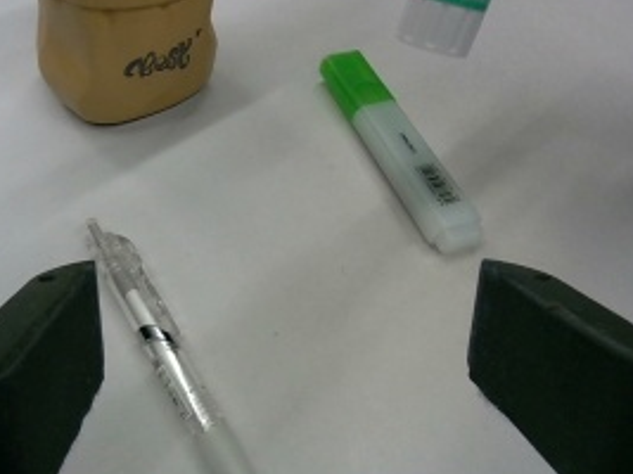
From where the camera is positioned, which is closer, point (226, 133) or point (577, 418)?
point (577, 418)

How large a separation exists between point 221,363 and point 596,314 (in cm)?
12.8

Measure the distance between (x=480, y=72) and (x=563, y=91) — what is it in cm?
5.0

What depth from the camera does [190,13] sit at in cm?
21.2

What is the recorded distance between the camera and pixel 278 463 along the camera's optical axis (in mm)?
167

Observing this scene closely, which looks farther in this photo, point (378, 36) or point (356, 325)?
point (378, 36)

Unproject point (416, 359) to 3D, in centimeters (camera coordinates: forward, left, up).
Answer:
(20.2, -3.7, -4.7)

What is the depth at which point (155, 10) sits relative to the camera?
0.198 meters

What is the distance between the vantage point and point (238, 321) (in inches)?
7.57

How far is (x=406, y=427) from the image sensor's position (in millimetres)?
185

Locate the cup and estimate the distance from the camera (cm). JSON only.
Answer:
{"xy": [126, 39], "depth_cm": 19.9}

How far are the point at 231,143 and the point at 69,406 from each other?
182mm

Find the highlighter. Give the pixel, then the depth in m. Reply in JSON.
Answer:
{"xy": [401, 150], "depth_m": 0.241}

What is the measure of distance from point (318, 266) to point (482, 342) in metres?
0.119

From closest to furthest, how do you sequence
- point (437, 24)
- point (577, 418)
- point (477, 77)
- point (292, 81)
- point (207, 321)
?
point (577, 418), point (437, 24), point (207, 321), point (292, 81), point (477, 77)

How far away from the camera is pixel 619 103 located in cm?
33.1

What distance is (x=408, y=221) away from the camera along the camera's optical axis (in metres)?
0.241

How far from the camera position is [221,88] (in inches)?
10.42

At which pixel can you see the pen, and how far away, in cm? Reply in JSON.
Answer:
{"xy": [176, 380], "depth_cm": 16.5}

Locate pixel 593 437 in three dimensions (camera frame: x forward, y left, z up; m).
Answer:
(0.080, -0.040, -0.029)
